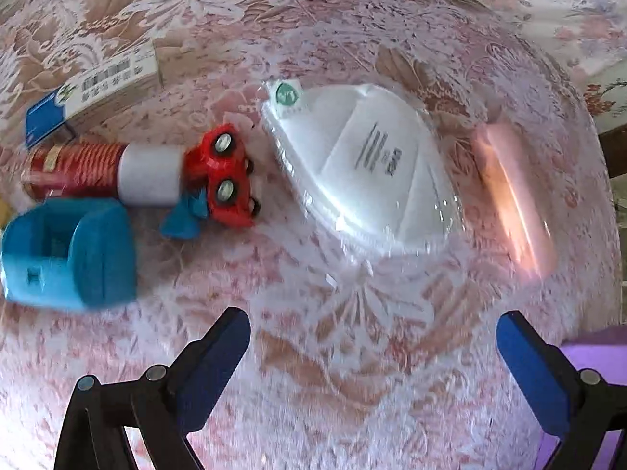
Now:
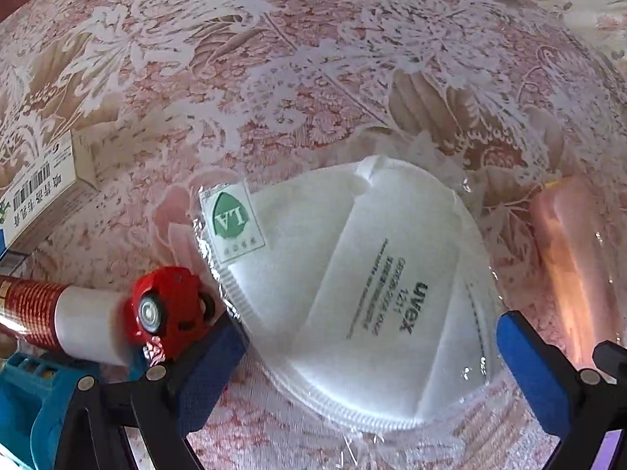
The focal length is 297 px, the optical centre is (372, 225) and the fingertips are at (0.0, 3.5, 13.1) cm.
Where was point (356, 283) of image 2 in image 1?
[360, 138]
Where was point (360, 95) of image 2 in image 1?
[357, 55]
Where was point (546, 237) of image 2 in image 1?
[483, 159]
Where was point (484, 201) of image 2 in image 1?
[437, 131]
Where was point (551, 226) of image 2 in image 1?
[486, 149]
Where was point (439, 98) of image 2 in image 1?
[408, 66]
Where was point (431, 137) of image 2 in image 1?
[401, 87]
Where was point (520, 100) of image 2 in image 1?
[467, 75]
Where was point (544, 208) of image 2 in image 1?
[480, 137]
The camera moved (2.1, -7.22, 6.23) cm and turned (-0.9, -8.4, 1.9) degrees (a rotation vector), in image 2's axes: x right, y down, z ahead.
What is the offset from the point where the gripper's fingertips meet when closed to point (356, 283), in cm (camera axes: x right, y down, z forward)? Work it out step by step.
Same point in image 1: (360, 138)
Lens distortion: small
With the camera's turn undone = (360, 138) rotated by (0.9, 8.4, -1.9) degrees = (401, 132)
Disparity in y = 132 − 283 = -151 px
Pixels from centre = 132 − 225 = -93 px
Depth = (focal length × move down − pixels from centre × move ahead) ÷ disparity = (297 × (-7.22) − (-93) × 6.23) ÷ (-151) = (-2144.34 − (-579.39)) ÷ (-151) = -1564.95 ÷ (-151) = 10.4 cm
Right of the camera = (x − centre x) × depth ÷ focal length = (356 − 372) × 10.4 ÷ 297 = -0.6 cm
Down from the camera = (y − centre y) × depth ÷ focal length = (283 − 225) × 10.4 ÷ 297 = 2.0 cm
Offset = (right, down, depth) − fingertips = (-0.6, 2.0, 10.4) − (0.0, 3.5, 13.1) = (-0.6, -1.5, -2.7) cm
Would the fingertips close on that exact spot? no
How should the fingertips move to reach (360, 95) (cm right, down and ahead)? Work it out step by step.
Same point in image 1: (357, 55)
Lens distortion: too large to triangulate
Depth ≈ 15.2 cm
Right of the camera ≈ -0.7 cm
Down from the camera ≈ -7.2 cm
Offset = (right, down, depth) − fingertips = (-0.7, -7.2, 15.2) − (0.0, 3.5, 13.1) = (-0.7, -10.7, 2.1) cm
Would the fingertips close on that exact spot? no
